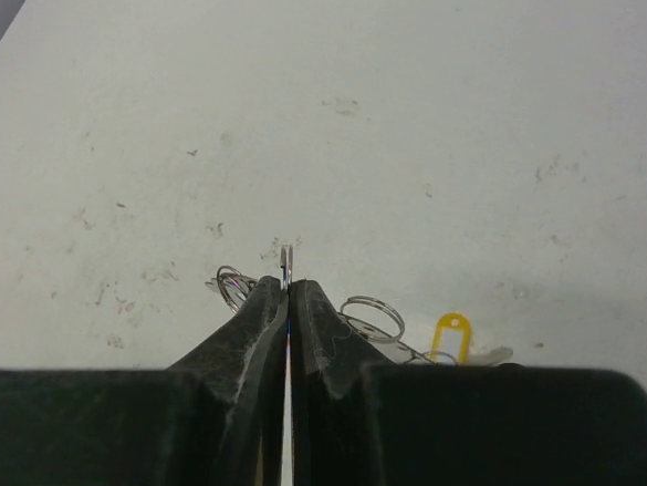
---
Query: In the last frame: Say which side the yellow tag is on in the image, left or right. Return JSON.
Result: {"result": "right"}
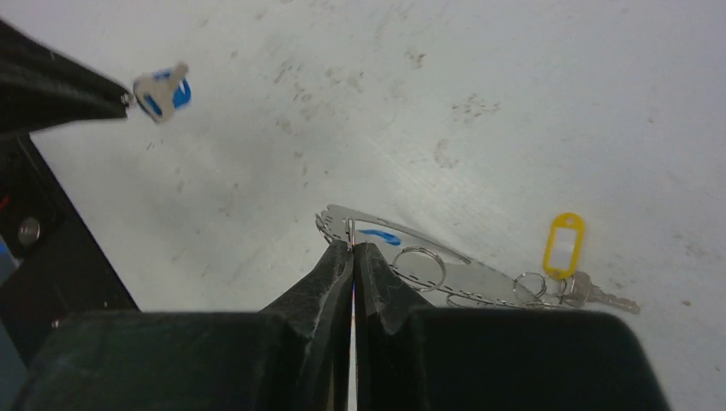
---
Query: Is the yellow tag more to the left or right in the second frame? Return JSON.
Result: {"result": "right"}
